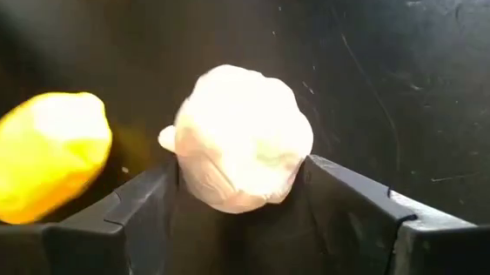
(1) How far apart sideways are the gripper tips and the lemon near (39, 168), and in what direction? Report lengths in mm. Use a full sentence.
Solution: The off-center distance of the lemon near (39, 168) from the gripper centerline is 95 millimeters to the left.
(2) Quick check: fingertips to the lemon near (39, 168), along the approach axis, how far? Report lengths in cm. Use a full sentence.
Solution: The remaining forward travel before the fingers are even with the lemon near (39, 168) is 1.7 centimeters.
